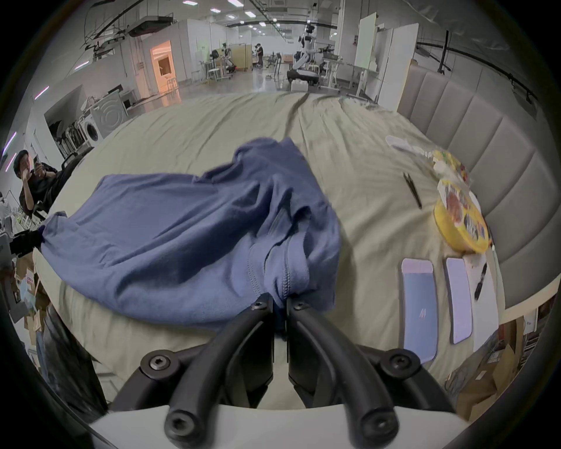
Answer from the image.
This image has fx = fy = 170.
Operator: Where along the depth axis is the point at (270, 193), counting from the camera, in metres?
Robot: approximately 0.225 metres
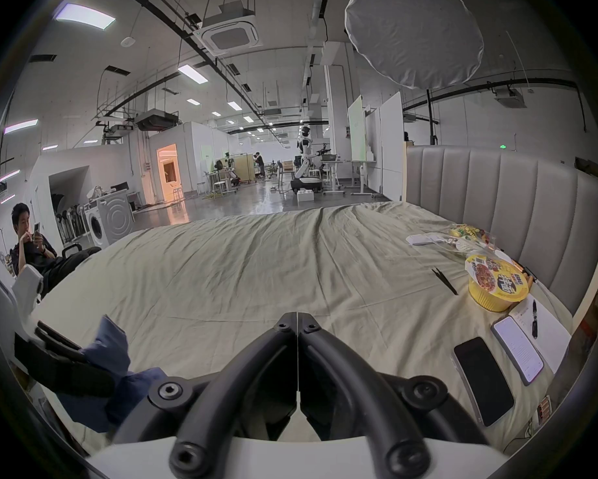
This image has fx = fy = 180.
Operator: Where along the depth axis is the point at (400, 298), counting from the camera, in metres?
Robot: approximately 0.334 metres
